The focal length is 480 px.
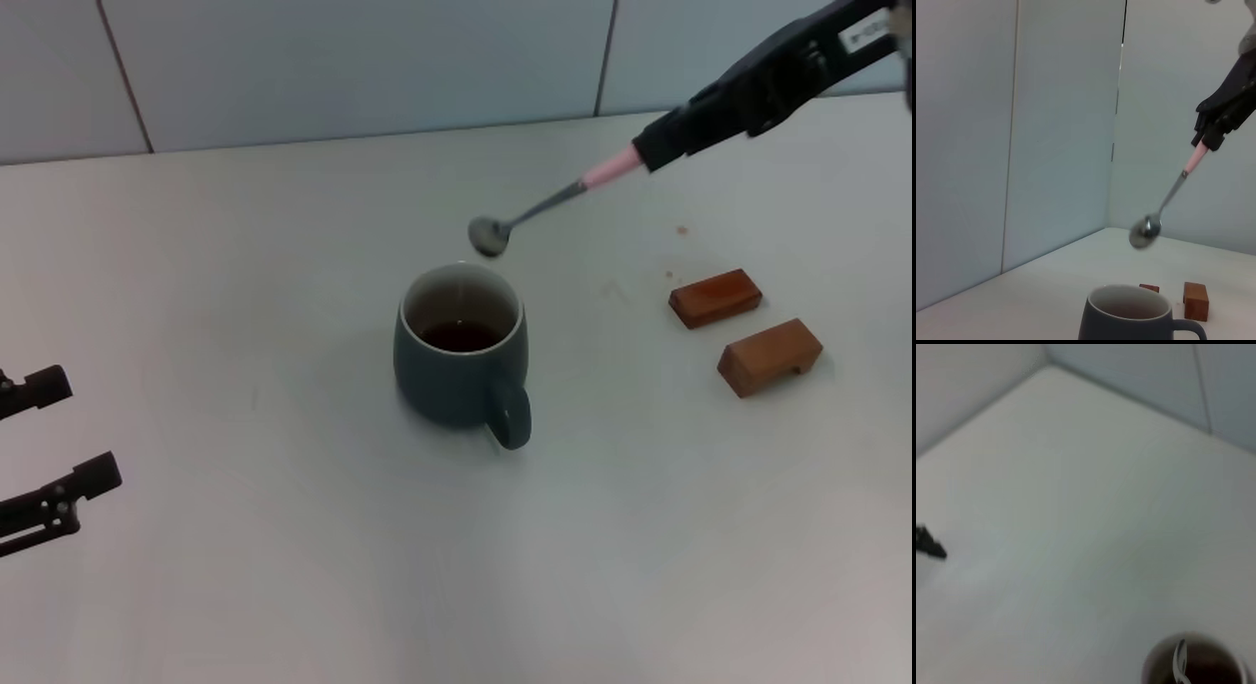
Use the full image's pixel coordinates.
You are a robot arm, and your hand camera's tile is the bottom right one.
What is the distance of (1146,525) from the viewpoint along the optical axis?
560 millimetres

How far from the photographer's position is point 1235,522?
521 mm

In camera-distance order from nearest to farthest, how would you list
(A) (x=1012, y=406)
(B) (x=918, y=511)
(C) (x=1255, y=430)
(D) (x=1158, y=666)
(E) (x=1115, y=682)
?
(D) (x=1158, y=666)
(E) (x=1115, y=682)
(C) (x=1255, y=430)
(B) (x=918, y=511)
(A) (x=1012, y=406)

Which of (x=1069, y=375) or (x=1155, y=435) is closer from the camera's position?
(x=1155, y=435)

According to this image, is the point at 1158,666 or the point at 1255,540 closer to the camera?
the point at 1158,666

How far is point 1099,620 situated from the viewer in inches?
19.60

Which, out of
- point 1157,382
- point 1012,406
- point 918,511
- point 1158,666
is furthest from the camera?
point 1012,406

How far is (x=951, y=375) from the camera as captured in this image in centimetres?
80.5

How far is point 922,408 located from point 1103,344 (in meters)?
0.325

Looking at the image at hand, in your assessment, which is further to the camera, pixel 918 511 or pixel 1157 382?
pixel 918 511

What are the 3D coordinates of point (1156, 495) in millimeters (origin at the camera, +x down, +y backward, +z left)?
(-23, -586, -87)

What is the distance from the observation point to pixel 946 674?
518mm

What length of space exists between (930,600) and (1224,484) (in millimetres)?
385

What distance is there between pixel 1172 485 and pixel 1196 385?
123 millimetres

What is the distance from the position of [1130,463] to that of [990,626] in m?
0.273

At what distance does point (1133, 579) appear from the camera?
51.7cm

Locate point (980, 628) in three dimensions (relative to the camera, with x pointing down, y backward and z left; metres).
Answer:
(0.129, -0.544, 0.119)

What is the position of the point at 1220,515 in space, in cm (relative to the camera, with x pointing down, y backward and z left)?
(0.1, -53.3, -15.2)

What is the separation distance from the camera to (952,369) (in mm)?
801

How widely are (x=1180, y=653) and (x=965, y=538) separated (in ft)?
1.206

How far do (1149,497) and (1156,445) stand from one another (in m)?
0.094

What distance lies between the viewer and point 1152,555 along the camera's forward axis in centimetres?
52.9

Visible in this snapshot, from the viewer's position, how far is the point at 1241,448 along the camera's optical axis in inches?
23.10
